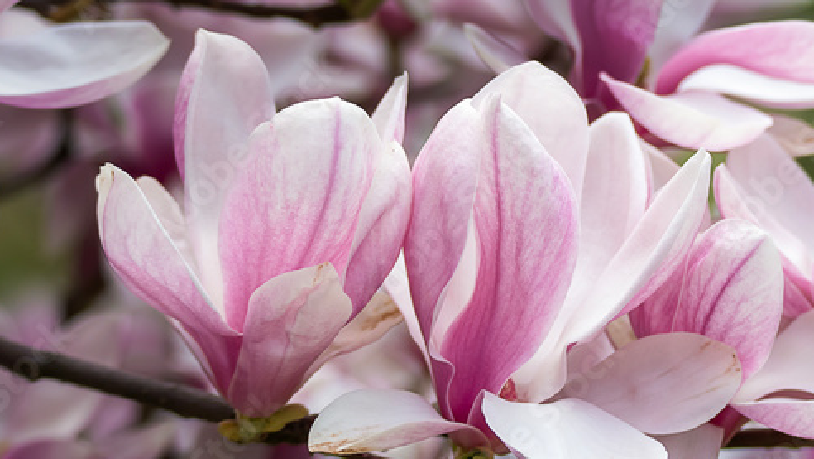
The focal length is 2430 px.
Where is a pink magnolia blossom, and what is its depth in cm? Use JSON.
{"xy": [263, 227], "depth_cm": 51.5}
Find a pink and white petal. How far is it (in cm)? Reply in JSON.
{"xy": [510, 259], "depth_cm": 51.6}
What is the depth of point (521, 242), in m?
0.513
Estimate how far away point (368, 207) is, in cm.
51.2
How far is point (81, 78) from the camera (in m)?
0.556
